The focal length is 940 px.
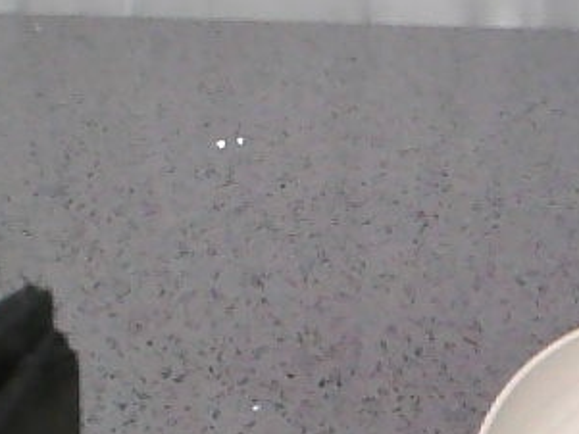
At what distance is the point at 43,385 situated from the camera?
9.9 cm

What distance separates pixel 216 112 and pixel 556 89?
22.0cm

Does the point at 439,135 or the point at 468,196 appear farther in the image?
the point at 439,135

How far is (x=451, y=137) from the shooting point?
55.3 cm

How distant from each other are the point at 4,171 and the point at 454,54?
304 millimetres

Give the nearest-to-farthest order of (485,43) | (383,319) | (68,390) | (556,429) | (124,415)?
(68,390) < (556,429) < (124,415) < (383,319) < (485,43)

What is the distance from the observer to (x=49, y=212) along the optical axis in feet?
1.660

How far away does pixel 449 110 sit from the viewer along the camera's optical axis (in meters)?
0.579

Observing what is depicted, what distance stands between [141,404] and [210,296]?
6.8 cm

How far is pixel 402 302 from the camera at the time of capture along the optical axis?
1.424ft

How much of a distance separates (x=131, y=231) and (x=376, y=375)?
15.8cm

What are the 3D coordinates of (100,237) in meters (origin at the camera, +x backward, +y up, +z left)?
(-0.485, -0.010, 0.093)

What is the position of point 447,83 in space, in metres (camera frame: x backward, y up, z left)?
(-0.610, 0.088, -0.104)

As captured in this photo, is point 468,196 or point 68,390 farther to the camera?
point 468,196

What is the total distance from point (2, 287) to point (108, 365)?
3.09 inches

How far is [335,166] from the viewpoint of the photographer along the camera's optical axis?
1.745 feet

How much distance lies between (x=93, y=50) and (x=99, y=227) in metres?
0.214

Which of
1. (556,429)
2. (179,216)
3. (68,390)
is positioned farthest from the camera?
(179,216)

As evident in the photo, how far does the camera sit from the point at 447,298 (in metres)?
0.435

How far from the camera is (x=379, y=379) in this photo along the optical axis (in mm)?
396

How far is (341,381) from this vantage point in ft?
1.300

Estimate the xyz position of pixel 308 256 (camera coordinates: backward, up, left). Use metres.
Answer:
(-0.465, -0.019, -0.010)

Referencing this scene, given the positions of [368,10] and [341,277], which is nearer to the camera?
[341,277]
